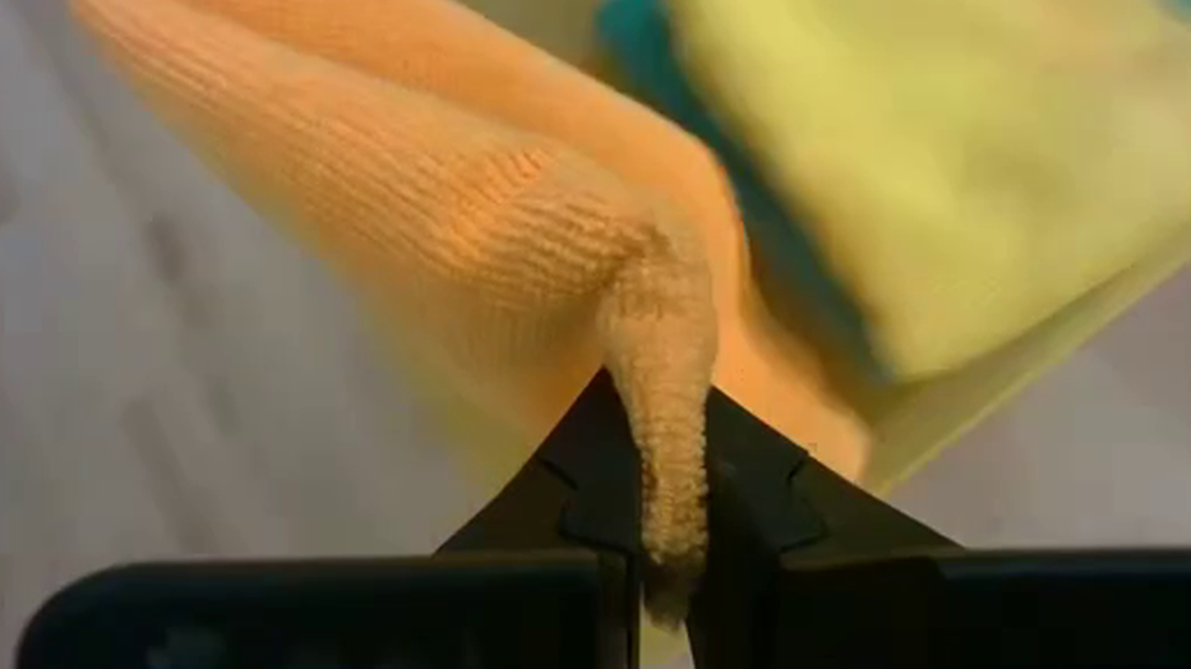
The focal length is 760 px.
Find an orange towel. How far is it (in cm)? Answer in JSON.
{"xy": [515, 206], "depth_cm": 9.8}
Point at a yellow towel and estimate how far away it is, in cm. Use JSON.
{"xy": [998, 109], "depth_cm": 18.7}
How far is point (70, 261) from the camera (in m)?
0.36
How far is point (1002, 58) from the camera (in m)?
0.19
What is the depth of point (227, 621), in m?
0.03
